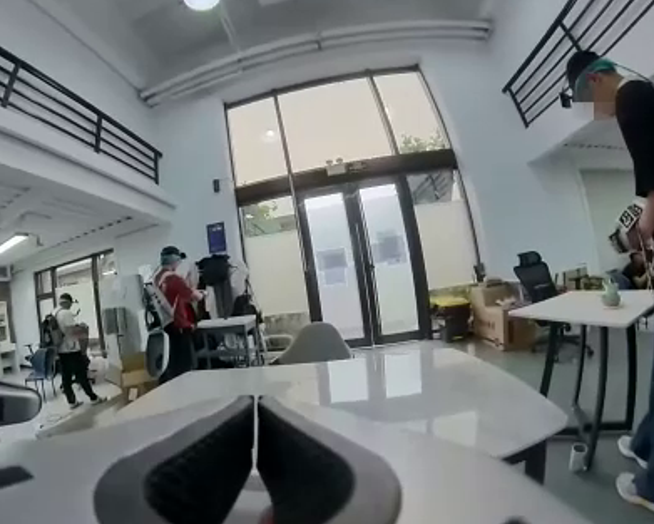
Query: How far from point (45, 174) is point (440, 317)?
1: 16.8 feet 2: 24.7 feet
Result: 1
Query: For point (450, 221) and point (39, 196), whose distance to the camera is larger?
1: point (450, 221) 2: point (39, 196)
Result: 1
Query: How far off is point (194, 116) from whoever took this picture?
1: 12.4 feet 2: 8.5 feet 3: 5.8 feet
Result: 1
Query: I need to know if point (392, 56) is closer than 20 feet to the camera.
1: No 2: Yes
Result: 2
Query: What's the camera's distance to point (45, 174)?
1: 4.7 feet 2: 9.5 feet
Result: 1
